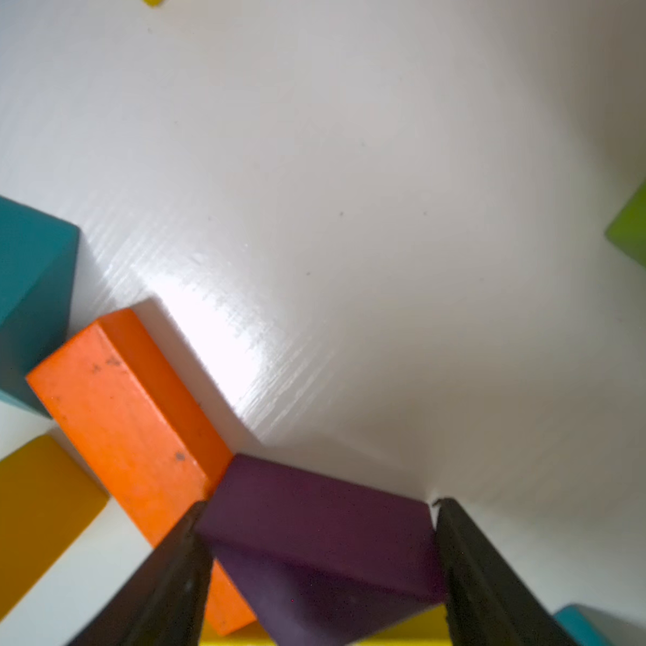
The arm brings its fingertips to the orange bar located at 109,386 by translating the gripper 5.5 centimeters left, 3.1 centimeters up and 1.3 centimeters forward.
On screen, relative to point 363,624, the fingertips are higher.
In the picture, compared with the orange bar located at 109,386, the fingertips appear lower.
